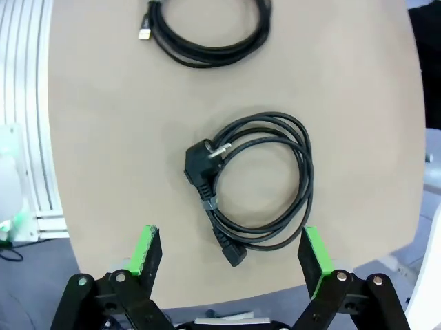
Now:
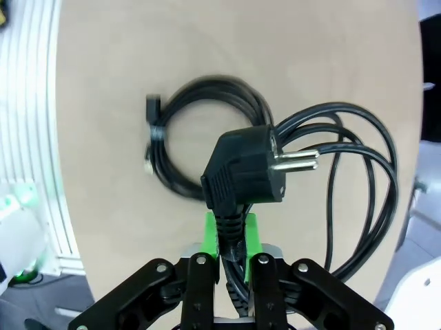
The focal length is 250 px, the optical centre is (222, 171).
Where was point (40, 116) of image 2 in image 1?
[30, 54]
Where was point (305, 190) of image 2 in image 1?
[316, 63]
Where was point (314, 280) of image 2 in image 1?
on the gripper
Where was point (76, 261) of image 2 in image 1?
[58, 219]
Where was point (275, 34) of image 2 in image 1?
out of view
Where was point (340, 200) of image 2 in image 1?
[354, 79]
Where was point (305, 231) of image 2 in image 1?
[326, 112]
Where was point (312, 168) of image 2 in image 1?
moved
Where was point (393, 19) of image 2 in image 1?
out of view
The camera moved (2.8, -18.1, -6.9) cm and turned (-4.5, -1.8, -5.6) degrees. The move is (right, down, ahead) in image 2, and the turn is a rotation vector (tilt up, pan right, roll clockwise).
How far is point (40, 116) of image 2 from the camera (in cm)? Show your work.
In image 1: (30, 54)
Lens distortion: too large to triangulate
Depth: about 40.6 cm
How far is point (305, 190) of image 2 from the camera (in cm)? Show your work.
In image 1: (316, 63)
Lens distortion: too large to triangulate
Depth: about 34.7 cm
